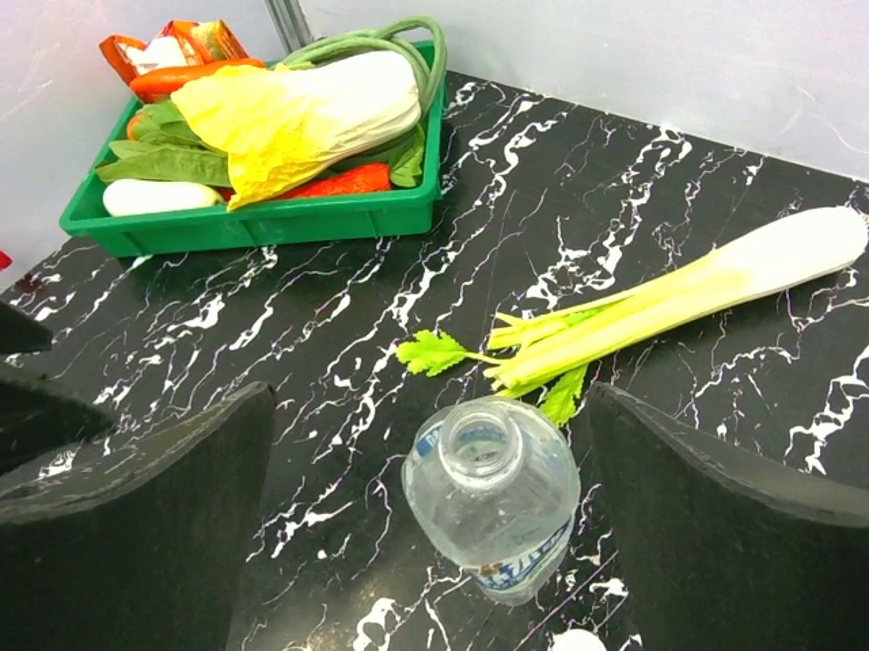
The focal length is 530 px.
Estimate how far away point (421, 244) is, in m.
0.50
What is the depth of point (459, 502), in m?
0.20
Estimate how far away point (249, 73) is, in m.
0.44
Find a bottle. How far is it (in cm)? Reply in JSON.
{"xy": [490, 478], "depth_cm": 19.0}
